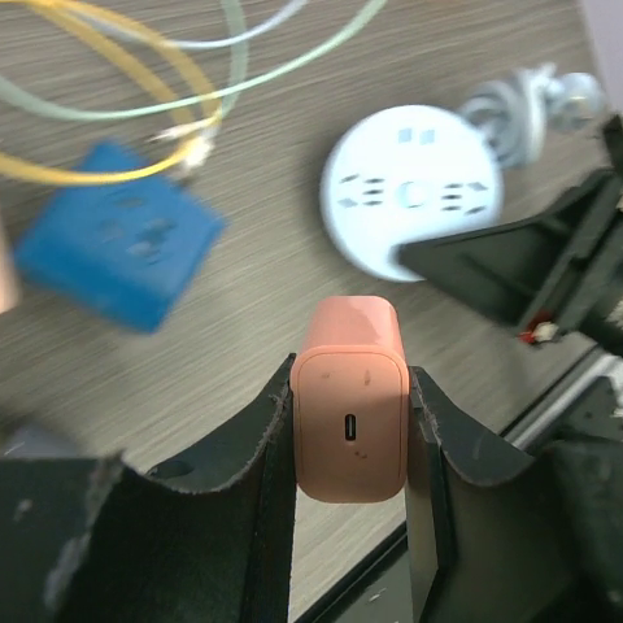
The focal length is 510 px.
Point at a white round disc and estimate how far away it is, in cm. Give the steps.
Location: (412, 175)
Edges: (334, 243), (479, 133)
Size in pixels = √((479 - 334)² + (243 - 133)²) = 182 px
Actual size ≈ 10.6 cm
Distance = focal length · actual size / size in pixels = 510 · 10.6 / 182 = 29.7 cm
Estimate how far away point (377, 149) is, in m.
0.289
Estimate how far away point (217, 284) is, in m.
0.280
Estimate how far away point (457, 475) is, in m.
0.071
